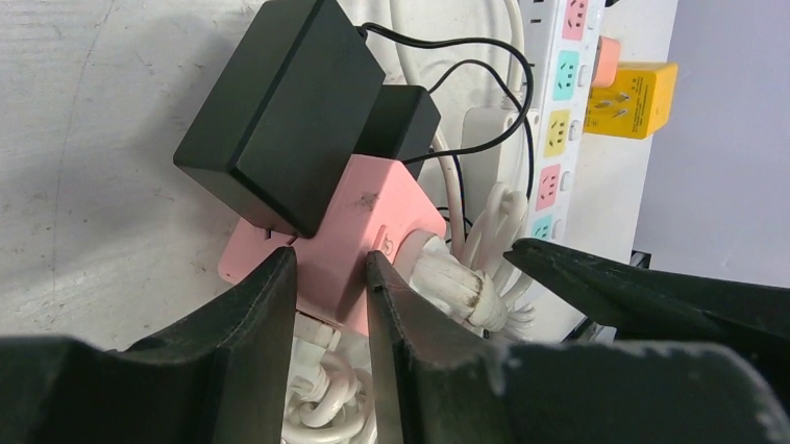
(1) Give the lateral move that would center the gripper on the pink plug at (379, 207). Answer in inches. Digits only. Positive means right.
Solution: +0.6
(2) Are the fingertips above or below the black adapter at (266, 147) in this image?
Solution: below
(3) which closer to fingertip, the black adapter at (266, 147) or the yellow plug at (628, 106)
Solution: black adapter
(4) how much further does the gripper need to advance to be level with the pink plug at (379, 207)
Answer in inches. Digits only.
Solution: 0.6
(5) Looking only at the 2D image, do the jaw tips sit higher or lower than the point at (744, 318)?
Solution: higher
